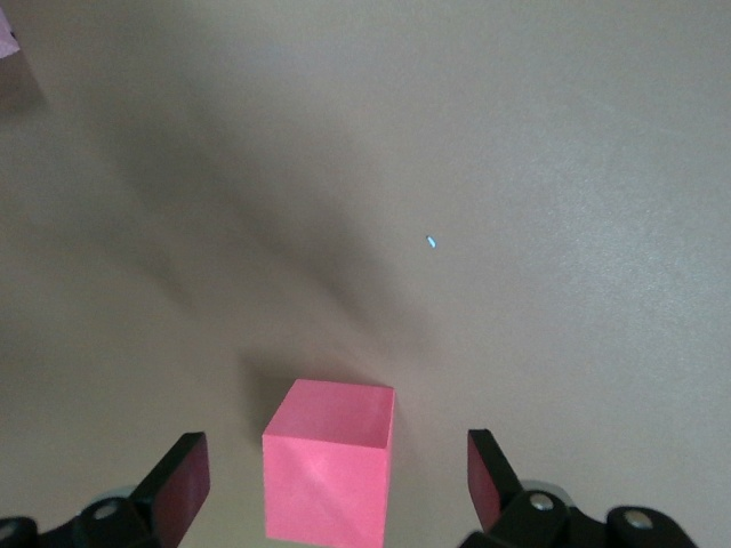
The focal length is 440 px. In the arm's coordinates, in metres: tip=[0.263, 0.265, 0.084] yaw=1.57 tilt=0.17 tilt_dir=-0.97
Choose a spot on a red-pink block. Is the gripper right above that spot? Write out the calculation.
Red-pink block: at (328, 433)
Where the gripper would land: (369, 349)
Offset right in the image: about -0.012 m
Offset up in the image: about -0.021 m
Image right, in the arm's axes = (cos(yaw), sin(yaw)) = (cos(1.57), sin(1.57)) = (0.001, 1.000)
Image up, in the arm's axes = (-sin(yaw), cos(yaw)) = (-1.000, 0.001)
Move = offset right * image right + offset up * image up = -0.012 * (0.001, 1.000) + (-0.021) * (-1.000, 0.001) = (0.021, -0.012) m
New position = tip + move = (0.263, 0.265) + (0.021, -0.012) = (0.284, 0.253) m
Distance to move = sqrt(0.021^2 + (-0.012)^2) = 0.024 m
Lined up (within 0.02 m)? 0.024 >= 0.02, so no
